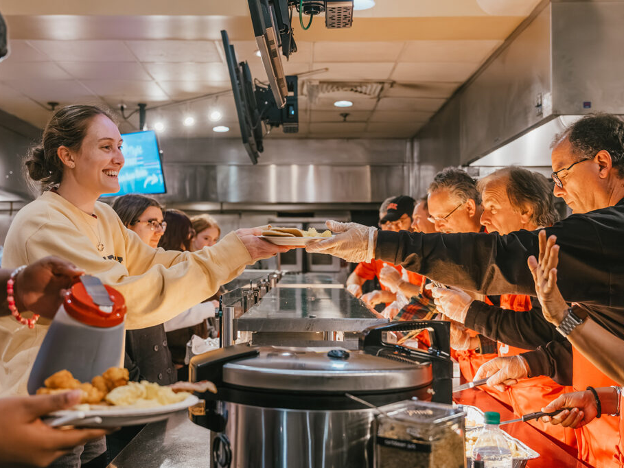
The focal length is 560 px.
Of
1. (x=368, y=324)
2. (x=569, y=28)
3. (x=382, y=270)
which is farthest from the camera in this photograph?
(x=382, y=270)

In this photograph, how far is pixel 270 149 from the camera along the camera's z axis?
329 inches

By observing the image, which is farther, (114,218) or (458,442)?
(114,218)

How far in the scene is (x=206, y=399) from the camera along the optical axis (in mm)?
1060

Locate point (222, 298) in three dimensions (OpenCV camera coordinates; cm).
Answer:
(-31, 23, 194)

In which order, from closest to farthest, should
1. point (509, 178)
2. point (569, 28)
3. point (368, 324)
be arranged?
point (368, 324) < point (509, 178) < point (569, 28)

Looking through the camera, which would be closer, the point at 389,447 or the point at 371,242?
the point at 389,447

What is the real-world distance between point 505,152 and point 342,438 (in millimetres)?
4334

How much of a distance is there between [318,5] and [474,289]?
1.83 metres

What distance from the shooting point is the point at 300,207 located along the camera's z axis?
27.8 feet

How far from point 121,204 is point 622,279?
100 inches

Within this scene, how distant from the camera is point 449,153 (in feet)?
20.4

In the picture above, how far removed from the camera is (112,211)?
2021 mm

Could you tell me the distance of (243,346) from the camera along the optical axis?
47.0 inches

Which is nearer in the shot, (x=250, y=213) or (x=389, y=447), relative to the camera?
(x=389, y=447)

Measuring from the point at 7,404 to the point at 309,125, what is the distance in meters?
7.02

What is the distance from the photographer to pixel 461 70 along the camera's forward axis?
516 cm

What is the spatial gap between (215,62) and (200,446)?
404cm

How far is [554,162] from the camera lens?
2.09 meters

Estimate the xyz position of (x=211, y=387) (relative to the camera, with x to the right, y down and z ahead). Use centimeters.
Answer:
(-15, 23, 85)

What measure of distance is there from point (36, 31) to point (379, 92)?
331 cm

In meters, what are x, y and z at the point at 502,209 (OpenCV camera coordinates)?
(0.92, -0.12, 2.75)

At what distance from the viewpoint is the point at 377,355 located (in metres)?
1.13
